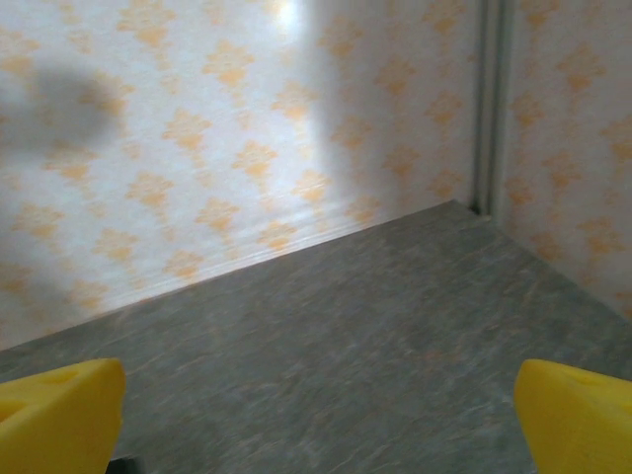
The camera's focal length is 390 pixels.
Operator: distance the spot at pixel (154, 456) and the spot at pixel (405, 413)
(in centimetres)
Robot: That's roughly 24.3 centimetres.
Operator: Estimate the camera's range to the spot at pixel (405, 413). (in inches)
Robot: It's roughly 14.1 inches from the lens.
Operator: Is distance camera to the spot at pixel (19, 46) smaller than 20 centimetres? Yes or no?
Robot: no
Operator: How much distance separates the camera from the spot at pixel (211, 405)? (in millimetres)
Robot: The camera is 403 millimetres from the spot at pixel (211, 405).
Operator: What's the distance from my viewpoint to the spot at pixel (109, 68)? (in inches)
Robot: The spot at pixel (109, 68) sits about 16.9 inches away.
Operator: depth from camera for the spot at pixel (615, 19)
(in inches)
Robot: It's about 14.6 inches away.
